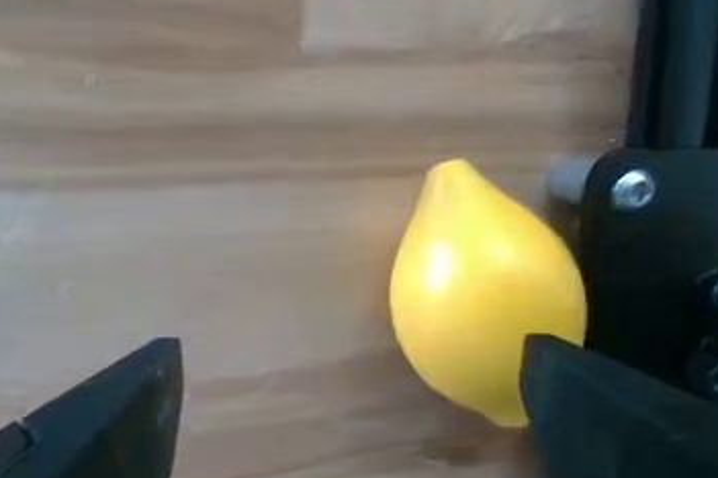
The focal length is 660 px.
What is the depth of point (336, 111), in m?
0.163
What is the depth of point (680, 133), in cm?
16.5
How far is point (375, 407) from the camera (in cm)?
18.4
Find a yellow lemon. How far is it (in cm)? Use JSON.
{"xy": [483, 311], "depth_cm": 14.6}
